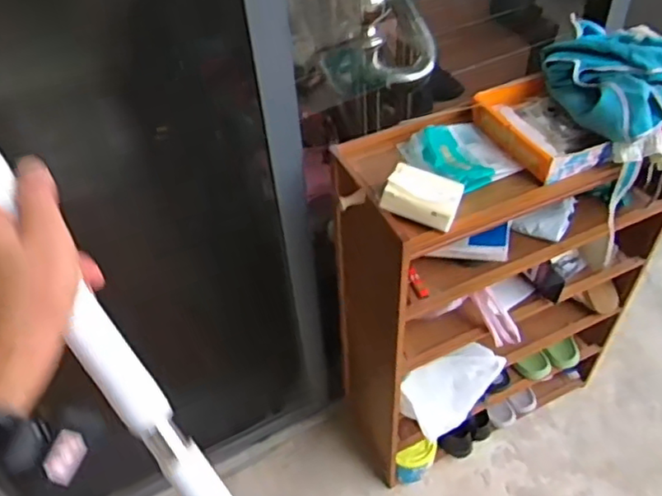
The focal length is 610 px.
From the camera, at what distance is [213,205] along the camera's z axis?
6.666 ft

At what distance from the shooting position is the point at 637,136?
1026 millimetres

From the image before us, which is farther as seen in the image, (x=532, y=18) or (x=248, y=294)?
(x=248, y=294)

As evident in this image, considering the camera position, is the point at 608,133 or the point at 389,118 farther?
the point at 389,118

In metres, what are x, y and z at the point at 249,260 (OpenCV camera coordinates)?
(-0.269, 0.041, 2.004)

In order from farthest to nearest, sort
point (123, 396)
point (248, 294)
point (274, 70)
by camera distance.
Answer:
point (248, 294)
point (274, 70)
point (123, 396)

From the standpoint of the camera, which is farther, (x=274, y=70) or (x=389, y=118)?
(x=389, y=118)

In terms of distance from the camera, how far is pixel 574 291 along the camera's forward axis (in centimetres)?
156.0

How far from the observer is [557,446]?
69.05 inches

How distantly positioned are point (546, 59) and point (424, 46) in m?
0.340

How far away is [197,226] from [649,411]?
5.262 feet

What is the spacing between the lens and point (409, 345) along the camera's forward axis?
4.289ft

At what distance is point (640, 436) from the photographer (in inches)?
76.04

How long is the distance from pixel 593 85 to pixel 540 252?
1.091 feet

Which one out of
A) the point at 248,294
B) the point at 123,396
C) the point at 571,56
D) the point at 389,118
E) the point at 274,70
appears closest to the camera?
the point at 123,396

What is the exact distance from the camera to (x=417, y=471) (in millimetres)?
1626

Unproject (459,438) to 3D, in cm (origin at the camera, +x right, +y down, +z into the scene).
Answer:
(36.9, 54.6, 172.3)

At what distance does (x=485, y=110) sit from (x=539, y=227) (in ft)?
0.876

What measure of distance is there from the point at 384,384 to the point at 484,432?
0.412 meters

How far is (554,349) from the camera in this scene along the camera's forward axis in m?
1.698

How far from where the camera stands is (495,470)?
1.674 metres

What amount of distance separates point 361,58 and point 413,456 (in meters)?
1.032

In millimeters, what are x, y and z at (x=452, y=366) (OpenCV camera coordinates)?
(286, 279, 1417)
